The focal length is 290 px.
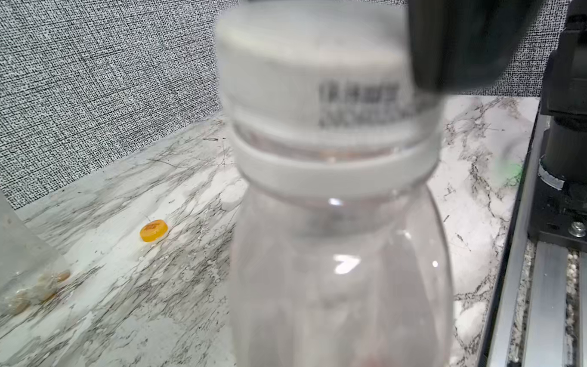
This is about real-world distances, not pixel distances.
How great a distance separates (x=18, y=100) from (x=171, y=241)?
0.445m

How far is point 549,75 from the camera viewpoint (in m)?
0.213

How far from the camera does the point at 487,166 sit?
329mm

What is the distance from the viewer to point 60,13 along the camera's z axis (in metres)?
0.595

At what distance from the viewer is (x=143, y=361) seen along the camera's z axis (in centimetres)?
25.7

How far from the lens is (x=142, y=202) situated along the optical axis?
0.465 metres

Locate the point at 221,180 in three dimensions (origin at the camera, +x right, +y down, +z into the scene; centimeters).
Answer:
(-10.2, -0.5, 45.9)

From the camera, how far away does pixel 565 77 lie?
0.198m

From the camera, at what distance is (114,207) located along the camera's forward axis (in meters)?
0.473

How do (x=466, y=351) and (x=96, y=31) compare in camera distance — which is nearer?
(x=466, y=351)

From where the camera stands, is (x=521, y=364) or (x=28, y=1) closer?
(x=521, y=364)

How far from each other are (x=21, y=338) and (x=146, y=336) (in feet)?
0.420

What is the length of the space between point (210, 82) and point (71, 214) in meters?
0.459

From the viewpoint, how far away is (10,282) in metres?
0.341

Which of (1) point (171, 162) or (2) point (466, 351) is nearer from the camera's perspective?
(2) point (466, 351)

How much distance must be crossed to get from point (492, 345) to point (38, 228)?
0.578 metres

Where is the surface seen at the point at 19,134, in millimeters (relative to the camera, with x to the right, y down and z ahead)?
(-473, -83, 600)
